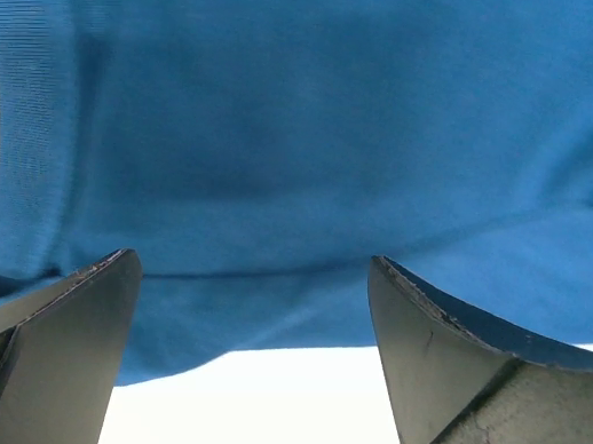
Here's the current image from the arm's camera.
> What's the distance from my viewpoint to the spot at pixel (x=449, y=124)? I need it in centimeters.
16.0 centimeters.
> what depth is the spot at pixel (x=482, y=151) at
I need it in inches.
6.7 inches.
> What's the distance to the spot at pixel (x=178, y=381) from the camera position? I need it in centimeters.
22.8 centimeters.
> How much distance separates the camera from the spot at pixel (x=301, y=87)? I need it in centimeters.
14.3 centimeters.
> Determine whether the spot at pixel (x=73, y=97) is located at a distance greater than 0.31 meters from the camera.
No.
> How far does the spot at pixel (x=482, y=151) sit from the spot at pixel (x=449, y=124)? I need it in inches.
0.8 inches.
